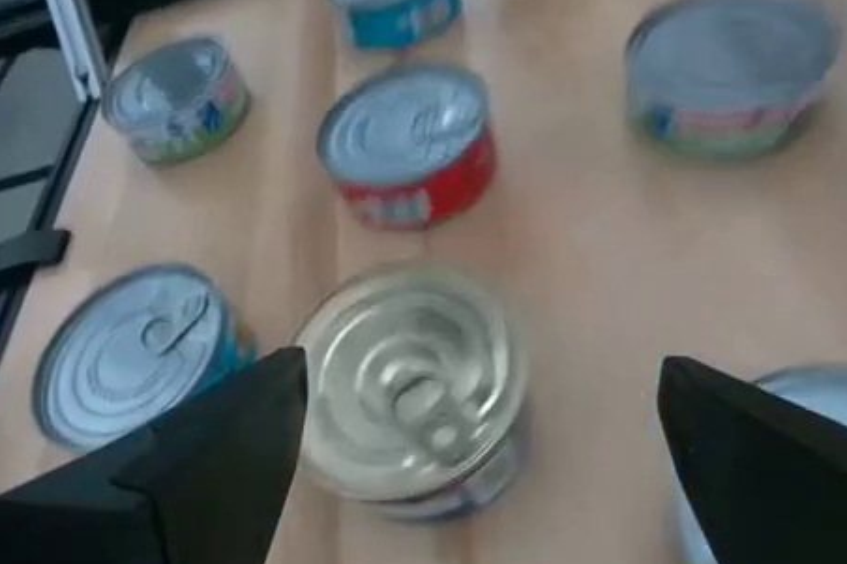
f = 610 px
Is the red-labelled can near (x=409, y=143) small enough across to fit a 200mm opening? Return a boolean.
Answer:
true
